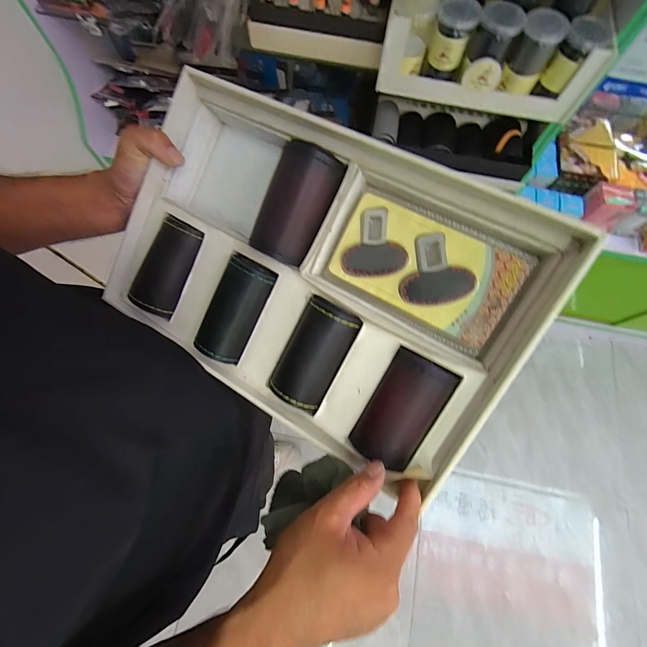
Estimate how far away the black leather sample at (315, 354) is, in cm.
30.6
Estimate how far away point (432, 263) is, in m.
0.285
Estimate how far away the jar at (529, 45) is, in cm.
58.6
